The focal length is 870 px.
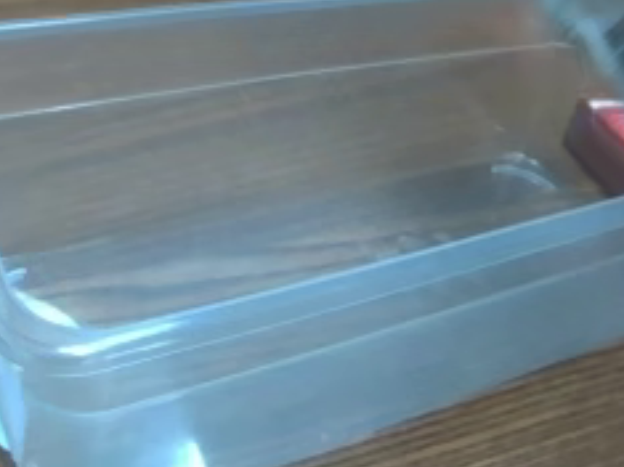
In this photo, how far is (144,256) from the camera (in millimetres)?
338

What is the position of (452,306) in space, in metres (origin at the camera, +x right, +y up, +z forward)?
(0.042, -0.021, 0.268)

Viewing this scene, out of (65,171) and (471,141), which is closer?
(65,171)

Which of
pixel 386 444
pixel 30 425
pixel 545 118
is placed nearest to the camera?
pixel 30 425

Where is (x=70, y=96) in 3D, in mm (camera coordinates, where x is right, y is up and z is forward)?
(-84, 47, 290)

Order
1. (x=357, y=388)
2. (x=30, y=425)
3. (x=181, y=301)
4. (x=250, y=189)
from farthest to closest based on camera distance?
(x=250, y=189) → (x=181, y=301) → (x=357, y=388) → (x=30, y=425)

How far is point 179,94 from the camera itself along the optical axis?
31.8cm

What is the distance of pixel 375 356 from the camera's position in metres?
0.269

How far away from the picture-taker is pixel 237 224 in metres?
0.366

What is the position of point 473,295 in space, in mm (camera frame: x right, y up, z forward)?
(48, -18, 269)

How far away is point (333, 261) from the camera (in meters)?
0.363

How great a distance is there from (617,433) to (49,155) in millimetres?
231

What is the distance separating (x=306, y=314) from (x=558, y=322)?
13.7 centimetres

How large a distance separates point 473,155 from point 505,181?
2.0cm

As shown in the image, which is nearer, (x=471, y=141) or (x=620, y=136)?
(x=620, y=136)

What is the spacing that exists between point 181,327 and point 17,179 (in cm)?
13.7

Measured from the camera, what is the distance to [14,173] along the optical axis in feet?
0.983

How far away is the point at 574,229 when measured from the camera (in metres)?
0.269

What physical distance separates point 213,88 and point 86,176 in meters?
0.059

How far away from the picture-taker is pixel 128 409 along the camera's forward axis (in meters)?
0.219

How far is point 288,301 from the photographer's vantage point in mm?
214

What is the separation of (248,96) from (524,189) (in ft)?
0.523

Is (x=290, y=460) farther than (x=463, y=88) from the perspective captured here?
No
